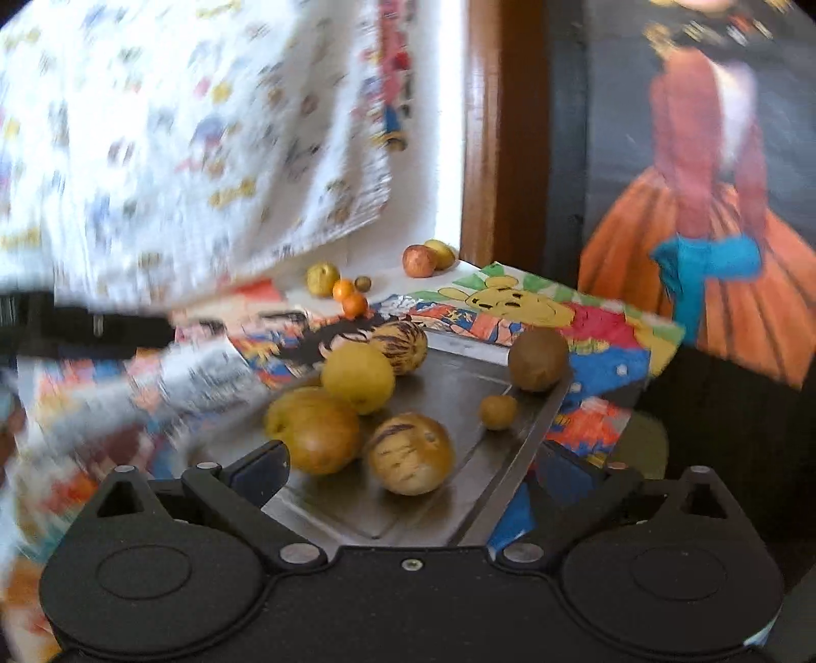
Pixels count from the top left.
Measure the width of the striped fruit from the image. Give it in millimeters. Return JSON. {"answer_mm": 49}
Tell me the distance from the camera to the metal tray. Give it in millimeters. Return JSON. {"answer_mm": 212}
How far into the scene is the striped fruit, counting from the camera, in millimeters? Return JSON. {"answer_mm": 199}
